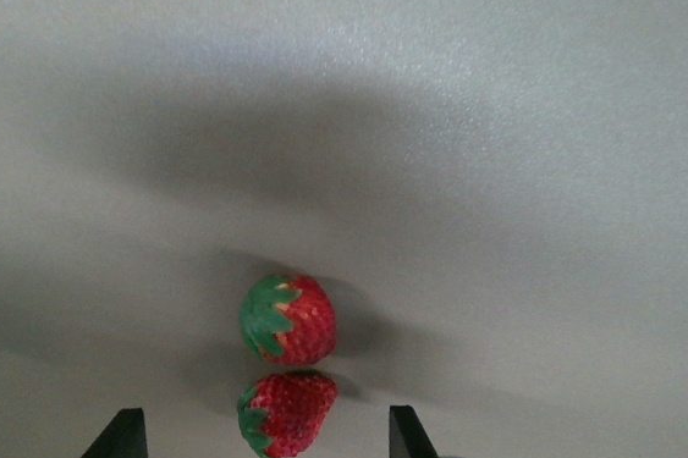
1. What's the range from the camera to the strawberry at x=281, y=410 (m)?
Looks like 0.171m.
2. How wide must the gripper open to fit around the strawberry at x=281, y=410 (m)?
0.038m
